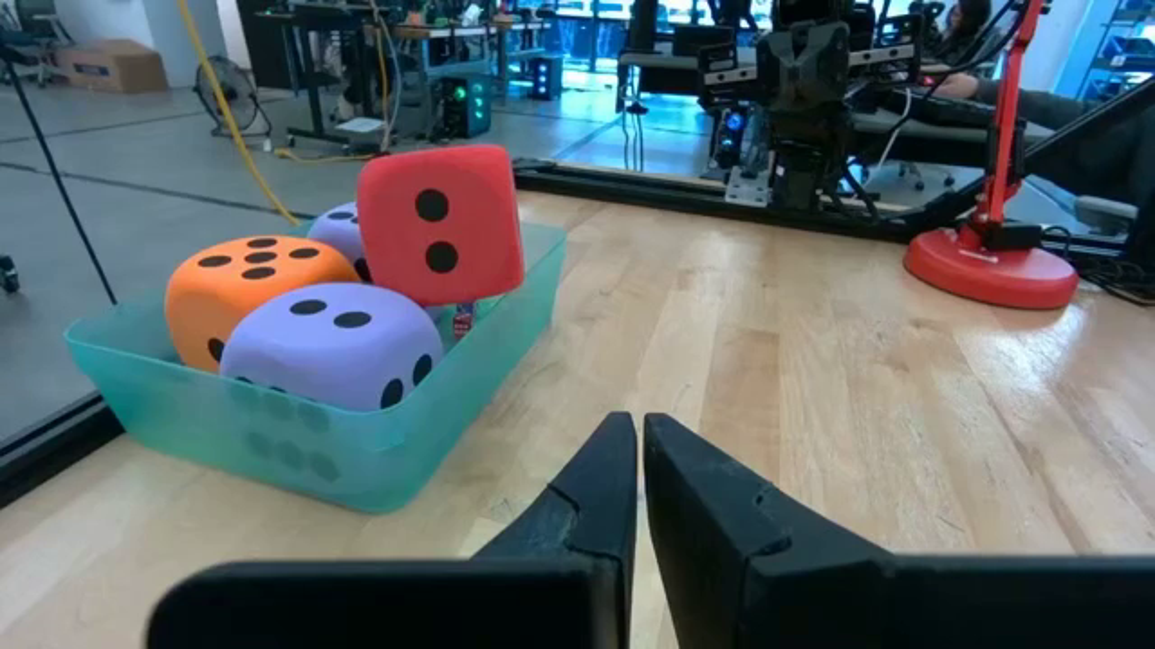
With the gripper opened to 20 cm, will the purple die near (334,347) fit between the fingers?
Yes

